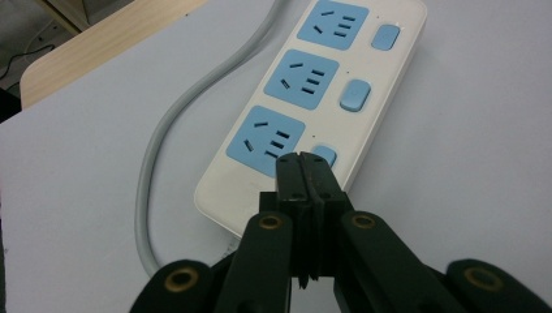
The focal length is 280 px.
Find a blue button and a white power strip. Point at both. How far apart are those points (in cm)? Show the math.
Blue button: pixel (357, 90), depth ≈ 14.9 cm
White power strip: pixel (317, 106), depth ≈ 15.3 cm
Difference across the image ≈ 2.2 cm
Depth difference = 15.3 − 14.9 = 0.4 cm
Distance = √(difference across the image² + depth difference²) = √(2.2² + 0.4²) = 2.2 cm
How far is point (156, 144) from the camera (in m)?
0.202
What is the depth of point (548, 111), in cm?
15.3
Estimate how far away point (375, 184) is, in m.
0.159
